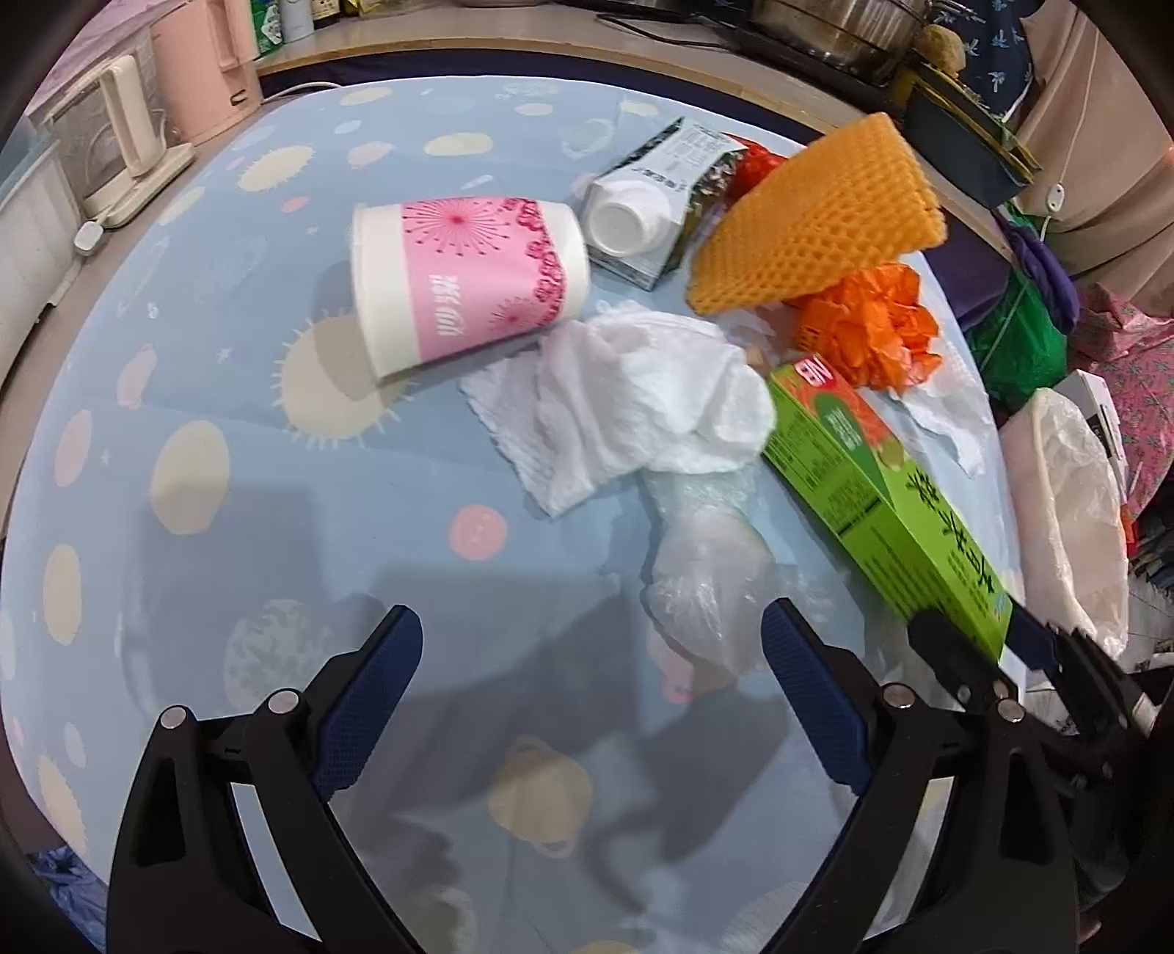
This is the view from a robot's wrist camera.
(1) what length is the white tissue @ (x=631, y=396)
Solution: 9.6 cm
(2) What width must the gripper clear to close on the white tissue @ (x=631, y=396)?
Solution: 5.3 cm
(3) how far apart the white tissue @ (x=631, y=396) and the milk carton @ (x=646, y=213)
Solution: 9.3 cm
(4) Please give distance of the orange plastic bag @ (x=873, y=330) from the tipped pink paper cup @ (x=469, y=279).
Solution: 15.9 cm
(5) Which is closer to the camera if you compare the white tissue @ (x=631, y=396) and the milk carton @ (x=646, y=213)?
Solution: The white tissue
